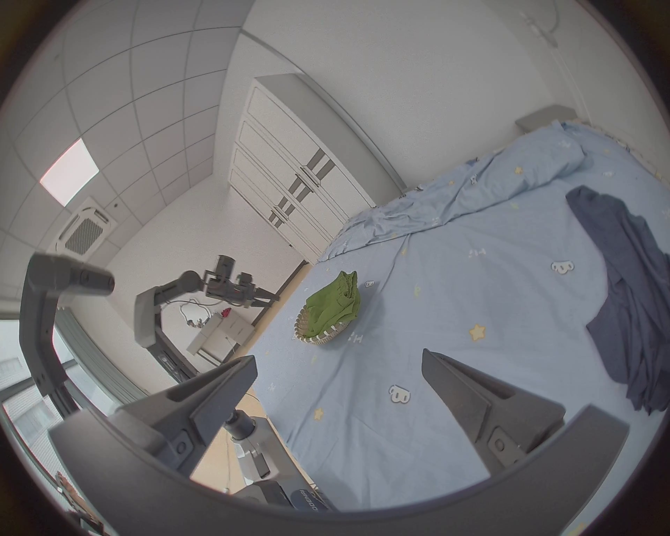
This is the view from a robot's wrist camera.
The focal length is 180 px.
Range to the surface at [315, 156]? (Unit: m)
Answer: 1.34 m.
Range to the surface at [353, 126]? (Unit: m)
Answer: 1.43 m.
Range to the surface at [337, 418]? (Unit: m)
Answer: 0.35 m.
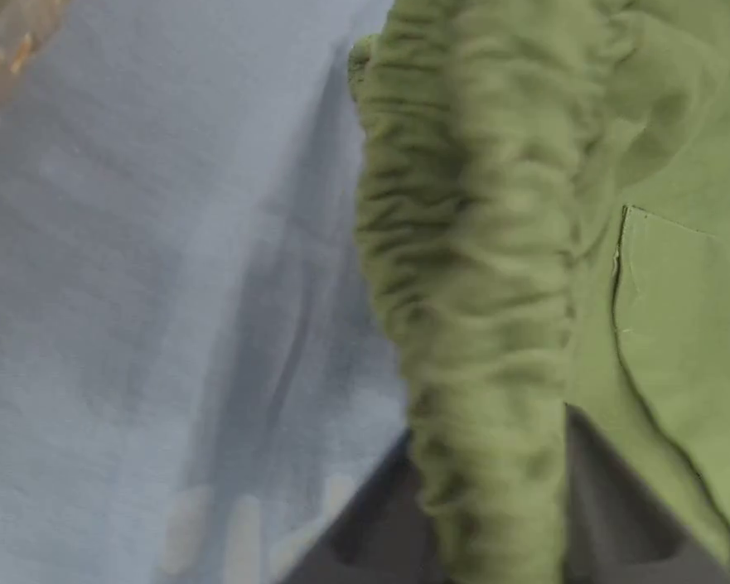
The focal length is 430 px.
Range to the surface at [193, 293]? (Unit: m)
Answer: 0.08 m.
Range to the surface at [213, 285]? (Unit: m)
Answer: 0.08 m.
Range to the surface at [297, 358]? (Unit: m)
Answer: 0.09 m.
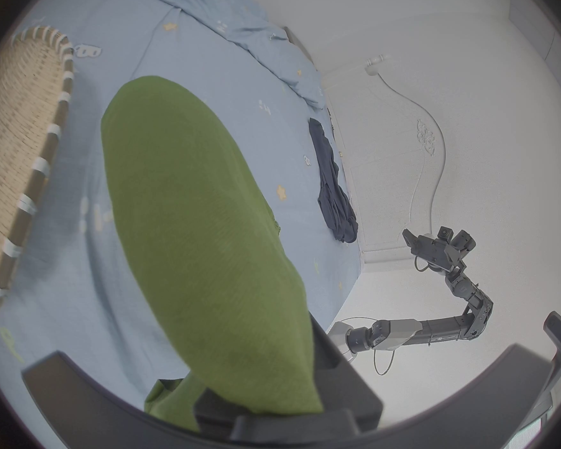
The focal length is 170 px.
Range to the surface at [253, 156]? (Unit: m)
Answer: 0.32 m.
Range to the surface at [374, 185]? (Unit: m)
Answer: 0.90 m.
Range to the surface at [339, 119]? (Unit: m)
Answer: 0.99 m.
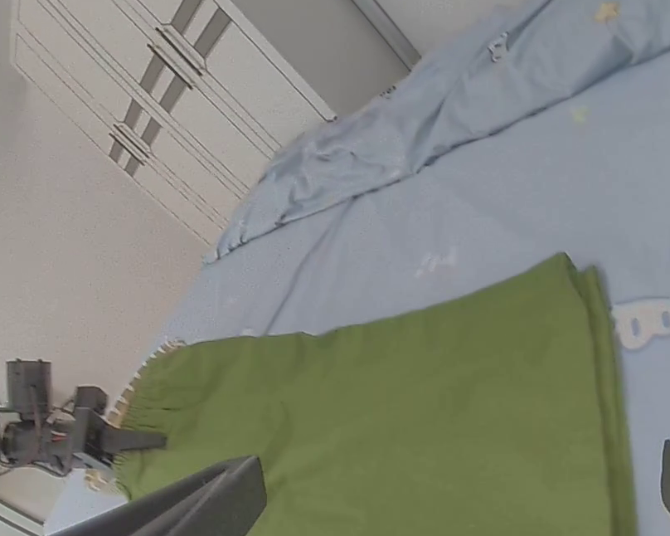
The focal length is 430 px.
Range to the surface at [116, 217]? (Unit: m)
Answer: 2.76 m.
Range to the surface at [366, 454]? (Unit: m)
Answer: 0.29 m.
Range to the surface at [590, 246]? (Unit: m)
Answer: 0.28 m.
